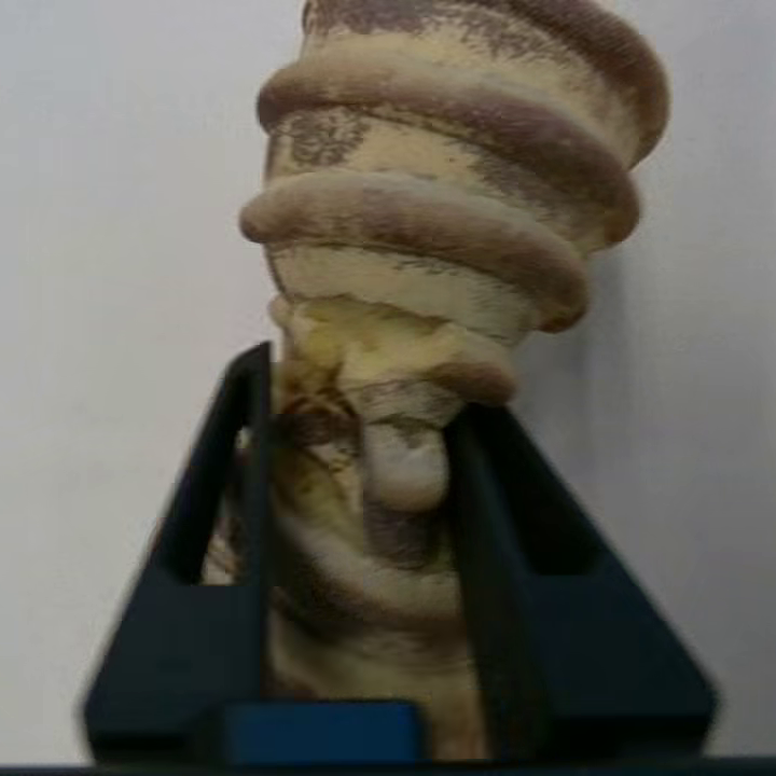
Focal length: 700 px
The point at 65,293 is 0 mm above the table.
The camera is 158 mm above the table.
